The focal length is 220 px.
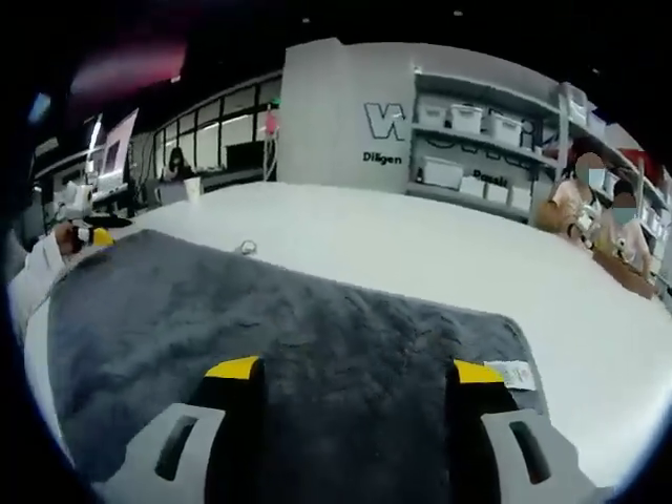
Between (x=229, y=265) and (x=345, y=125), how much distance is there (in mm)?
2641

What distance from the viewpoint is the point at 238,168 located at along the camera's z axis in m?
2.583

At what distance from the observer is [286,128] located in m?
2.426

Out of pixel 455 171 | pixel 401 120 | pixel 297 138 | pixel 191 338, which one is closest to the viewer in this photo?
pixel 191 338

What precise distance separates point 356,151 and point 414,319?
2.628 meters

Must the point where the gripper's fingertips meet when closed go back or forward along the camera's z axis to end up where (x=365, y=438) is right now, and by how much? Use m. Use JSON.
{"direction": "back", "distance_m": 0.032}

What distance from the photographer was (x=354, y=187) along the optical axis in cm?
261.8

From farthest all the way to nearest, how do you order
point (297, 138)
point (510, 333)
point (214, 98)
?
point (214, 98)
point (297, 138)
point (510, 333)

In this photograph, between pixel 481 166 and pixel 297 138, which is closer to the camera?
pixel 481 166

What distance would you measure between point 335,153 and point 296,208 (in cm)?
228.6

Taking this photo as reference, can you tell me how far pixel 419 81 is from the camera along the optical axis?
61.06 inches

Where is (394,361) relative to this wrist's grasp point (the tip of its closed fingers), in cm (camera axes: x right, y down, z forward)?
(2.3, 1.9, 2.2)

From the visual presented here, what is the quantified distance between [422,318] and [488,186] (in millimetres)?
2176

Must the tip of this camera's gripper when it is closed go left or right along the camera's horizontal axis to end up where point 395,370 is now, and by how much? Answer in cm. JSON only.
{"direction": "right", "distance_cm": 2.2}

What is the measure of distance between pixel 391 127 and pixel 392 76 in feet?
2.281

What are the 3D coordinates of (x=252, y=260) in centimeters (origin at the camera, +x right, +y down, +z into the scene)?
(-12.7, 0.0, 27.6)

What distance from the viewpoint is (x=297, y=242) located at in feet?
1.143

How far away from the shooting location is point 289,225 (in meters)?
0.426

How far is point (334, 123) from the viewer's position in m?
2.329

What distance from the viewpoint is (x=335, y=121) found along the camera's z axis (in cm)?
231.7

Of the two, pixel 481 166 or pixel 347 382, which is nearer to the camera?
pixel 347 382

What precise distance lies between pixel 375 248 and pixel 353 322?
17.8cm

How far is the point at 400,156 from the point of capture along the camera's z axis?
7.530ft

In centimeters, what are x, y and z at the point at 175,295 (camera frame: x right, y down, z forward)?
(-19.0, 3.8, 19.0)

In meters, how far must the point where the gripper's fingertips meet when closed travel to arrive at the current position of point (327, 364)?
0.036

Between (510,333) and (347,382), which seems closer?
(347,382)

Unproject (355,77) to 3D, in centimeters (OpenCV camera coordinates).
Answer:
(9.0, -222.1, 199.7)
